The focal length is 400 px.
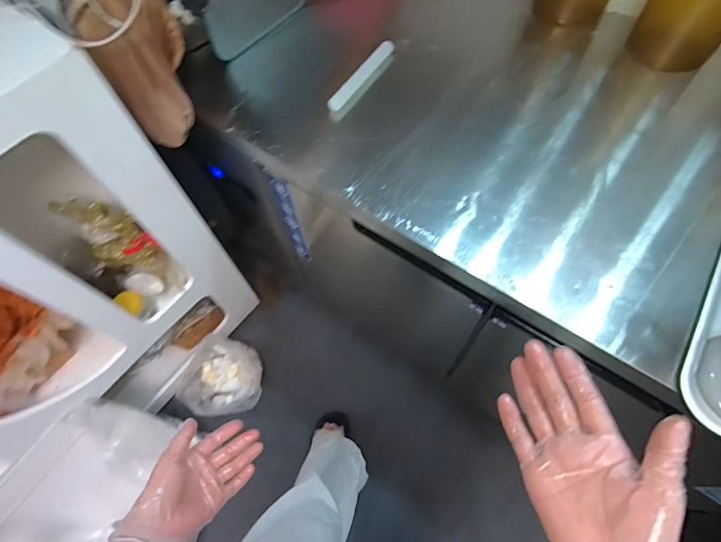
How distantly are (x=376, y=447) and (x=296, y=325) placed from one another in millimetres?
496

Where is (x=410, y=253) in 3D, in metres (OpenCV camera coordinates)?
(0.091, -0.032, 0.731)

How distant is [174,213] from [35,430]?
26.83 inches

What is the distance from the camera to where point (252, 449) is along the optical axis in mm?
495

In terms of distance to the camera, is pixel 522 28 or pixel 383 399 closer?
pixel 522 28

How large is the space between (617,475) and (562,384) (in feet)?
0.216

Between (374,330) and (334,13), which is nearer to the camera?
(334,13)

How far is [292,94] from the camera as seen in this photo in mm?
943

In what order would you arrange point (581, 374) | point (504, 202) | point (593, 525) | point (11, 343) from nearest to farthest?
point (593, 525)
point (581, 374)
point (11, 343)
point (504, 202)

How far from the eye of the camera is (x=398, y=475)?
1.307 m

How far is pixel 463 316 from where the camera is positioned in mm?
1360

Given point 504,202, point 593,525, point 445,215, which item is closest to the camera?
point 593,525

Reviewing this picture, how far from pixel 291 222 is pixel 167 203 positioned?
0.937ft

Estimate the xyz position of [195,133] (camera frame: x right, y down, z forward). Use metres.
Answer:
(-0.431, -0.359, 1.042)

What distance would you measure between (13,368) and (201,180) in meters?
0.617

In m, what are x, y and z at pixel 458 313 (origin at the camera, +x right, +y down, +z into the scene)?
(0.337, 0.146, 1.371)

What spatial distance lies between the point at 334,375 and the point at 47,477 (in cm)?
83.0

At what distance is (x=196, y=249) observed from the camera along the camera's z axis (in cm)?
107.2

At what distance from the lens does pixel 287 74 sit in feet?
3.153

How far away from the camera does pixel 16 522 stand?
102.2 centimetres

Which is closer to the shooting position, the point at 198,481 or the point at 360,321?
the point at 198,481

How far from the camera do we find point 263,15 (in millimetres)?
944

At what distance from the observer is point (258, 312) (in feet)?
5.021
